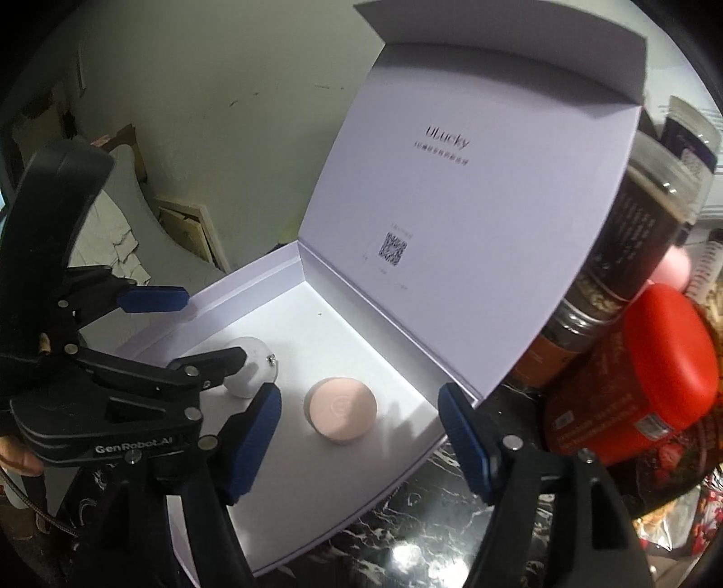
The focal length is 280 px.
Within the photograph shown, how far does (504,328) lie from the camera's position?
5.83 inches

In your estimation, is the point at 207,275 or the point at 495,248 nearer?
the point at 495,248

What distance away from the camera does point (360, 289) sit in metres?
0.223

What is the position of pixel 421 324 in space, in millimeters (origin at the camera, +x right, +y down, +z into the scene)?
(43, 8, 189)

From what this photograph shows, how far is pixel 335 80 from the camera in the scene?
273mm

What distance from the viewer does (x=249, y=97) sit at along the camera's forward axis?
0.345 metres

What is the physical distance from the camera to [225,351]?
0.145m

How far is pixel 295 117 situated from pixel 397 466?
0.466m

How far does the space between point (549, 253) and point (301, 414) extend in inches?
8.40

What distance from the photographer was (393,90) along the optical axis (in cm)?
17.5

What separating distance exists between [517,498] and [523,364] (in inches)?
7.24

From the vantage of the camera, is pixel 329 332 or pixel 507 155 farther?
pixel 329 332

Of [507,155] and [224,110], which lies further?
[224,110]

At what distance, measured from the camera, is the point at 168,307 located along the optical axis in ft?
0.544

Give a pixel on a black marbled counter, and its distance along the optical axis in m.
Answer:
[407, 534], 0.155 m

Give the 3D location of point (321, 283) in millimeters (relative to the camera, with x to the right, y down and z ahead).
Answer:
(-37, -29, 276)

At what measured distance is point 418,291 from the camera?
0.187 m

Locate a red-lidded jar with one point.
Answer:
(633, 380)

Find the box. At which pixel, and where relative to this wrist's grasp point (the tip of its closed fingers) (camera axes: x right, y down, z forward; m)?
[253, 281], offset (-0.107, -0.068, 0.135)

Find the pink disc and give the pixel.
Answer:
(341,410)

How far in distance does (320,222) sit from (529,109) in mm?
200
